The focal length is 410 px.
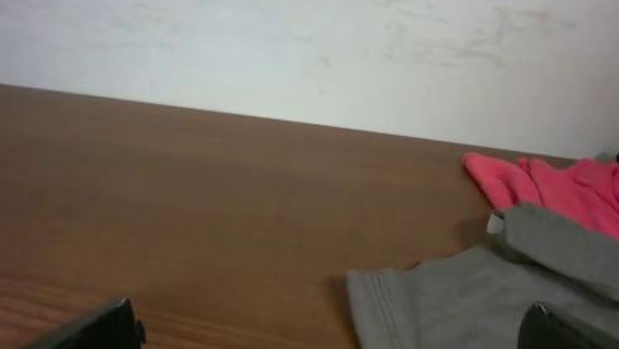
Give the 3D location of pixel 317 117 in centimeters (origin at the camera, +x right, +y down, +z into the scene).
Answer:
(1.3, -8.8, 63.0)

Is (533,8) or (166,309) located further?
(533,8)

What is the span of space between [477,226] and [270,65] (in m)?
0.363

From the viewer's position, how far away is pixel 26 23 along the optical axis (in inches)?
24.81

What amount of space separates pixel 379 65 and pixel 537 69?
21.5 centimetres

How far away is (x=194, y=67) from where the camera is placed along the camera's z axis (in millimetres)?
623

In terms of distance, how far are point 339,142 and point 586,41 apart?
0.354m

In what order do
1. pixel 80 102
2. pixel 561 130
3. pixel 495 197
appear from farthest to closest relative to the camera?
pixel 80 102 > pixel 561 130 > pixel 495 197

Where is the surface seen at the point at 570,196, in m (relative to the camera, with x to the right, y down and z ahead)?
(0.295, 0.024, 0.450)

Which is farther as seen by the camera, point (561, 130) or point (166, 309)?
point (561, 130)

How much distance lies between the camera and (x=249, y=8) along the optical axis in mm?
570

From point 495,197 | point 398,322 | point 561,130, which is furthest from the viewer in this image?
point 561,130

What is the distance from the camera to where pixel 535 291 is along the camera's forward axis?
0.331m

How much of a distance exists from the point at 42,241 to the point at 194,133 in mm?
248

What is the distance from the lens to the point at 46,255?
1.161 ft

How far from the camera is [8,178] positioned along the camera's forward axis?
0.453 metres

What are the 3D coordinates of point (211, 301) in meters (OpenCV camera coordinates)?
(-0.075, 0.097, 0.320)

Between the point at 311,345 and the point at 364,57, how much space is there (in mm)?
412

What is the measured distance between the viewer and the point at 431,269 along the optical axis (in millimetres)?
350

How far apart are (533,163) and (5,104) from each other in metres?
0.748

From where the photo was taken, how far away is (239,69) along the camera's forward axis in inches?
24.16

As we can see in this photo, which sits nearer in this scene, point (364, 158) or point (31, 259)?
point (31, 259)

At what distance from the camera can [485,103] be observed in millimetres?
580
